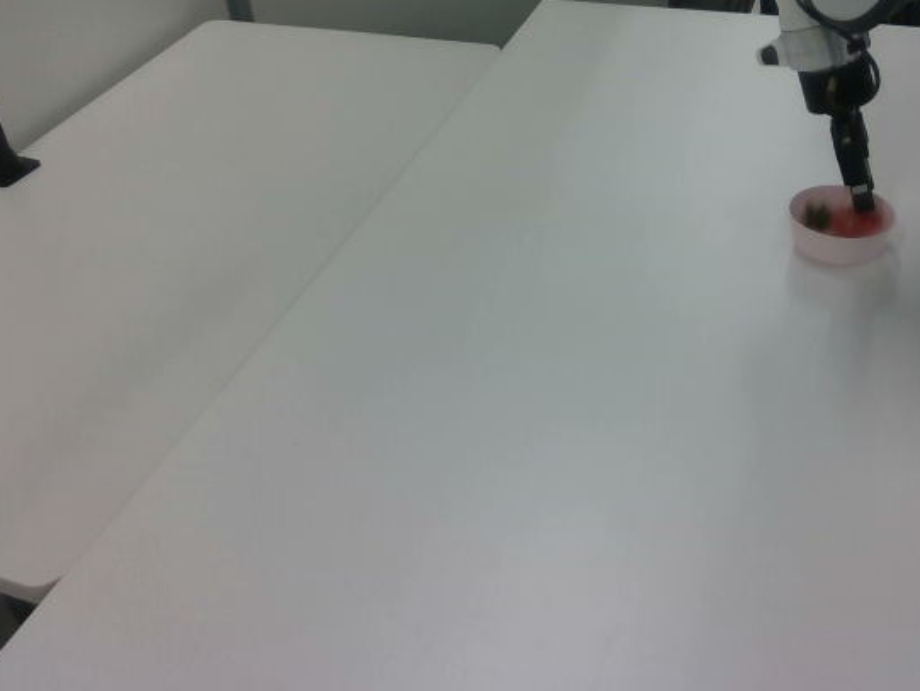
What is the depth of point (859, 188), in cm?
117.4
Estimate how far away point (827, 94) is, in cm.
114.0
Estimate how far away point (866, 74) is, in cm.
113.8
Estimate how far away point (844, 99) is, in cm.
113.6
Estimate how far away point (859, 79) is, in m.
1.131
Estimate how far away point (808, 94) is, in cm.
115.8
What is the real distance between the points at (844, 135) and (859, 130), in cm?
3.3
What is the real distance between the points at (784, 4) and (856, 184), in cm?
21.5
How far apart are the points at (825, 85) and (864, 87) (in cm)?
4.3
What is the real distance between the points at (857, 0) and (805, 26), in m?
0.137
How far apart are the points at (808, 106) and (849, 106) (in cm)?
4.8
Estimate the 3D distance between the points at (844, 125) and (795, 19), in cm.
13.1
